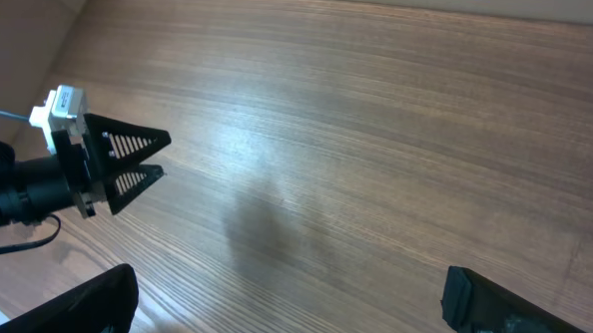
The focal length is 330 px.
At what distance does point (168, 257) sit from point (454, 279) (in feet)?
1.823

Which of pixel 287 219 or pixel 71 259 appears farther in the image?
pixel 71 259

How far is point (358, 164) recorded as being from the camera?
1.641ft

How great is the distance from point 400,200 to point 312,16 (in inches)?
14.68

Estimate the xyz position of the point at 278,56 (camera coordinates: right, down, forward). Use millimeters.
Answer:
(-34, -205, 598)

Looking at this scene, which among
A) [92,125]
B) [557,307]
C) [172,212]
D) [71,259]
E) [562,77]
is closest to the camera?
[92,125]

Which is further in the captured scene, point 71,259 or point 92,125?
point 71,259

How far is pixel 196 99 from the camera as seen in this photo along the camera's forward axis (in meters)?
0.634

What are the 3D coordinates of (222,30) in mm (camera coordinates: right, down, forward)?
(-153, -280, 659)

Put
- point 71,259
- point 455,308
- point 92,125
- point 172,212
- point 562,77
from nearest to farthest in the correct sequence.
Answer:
point 455,308 → point 92,125 → point 562,77 → point 172,212 → point 71,259

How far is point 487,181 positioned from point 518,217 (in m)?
0.057

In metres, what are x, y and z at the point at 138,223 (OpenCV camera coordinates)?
(-0.295, 0.107, 0.601)

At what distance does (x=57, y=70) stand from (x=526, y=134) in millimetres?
1003

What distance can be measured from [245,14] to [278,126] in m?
0.265

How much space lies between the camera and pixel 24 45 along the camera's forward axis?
0.756 m

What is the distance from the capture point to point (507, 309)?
0.231 feet

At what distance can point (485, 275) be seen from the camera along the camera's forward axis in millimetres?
412

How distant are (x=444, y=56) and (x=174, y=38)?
1.789 feet

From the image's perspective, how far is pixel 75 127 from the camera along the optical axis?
13.55 inches

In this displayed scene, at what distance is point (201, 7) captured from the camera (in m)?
0.695

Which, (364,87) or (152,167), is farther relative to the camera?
(364,87)

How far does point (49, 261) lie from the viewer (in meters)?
0.647

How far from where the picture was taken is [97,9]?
81.3 centimetres
